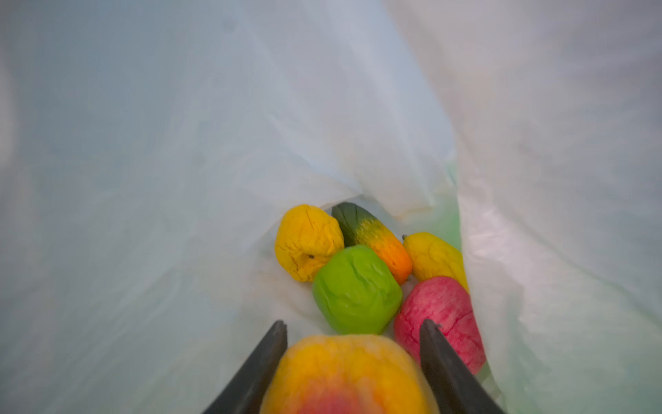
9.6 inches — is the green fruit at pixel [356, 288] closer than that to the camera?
yes
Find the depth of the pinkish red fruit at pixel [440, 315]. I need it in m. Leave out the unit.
0.171
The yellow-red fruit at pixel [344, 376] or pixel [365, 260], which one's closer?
yellow-red fruit at pixel [344, 376]
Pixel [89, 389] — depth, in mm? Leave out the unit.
176
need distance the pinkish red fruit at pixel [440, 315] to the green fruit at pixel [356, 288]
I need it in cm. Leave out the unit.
6.4
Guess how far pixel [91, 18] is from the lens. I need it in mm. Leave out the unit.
317
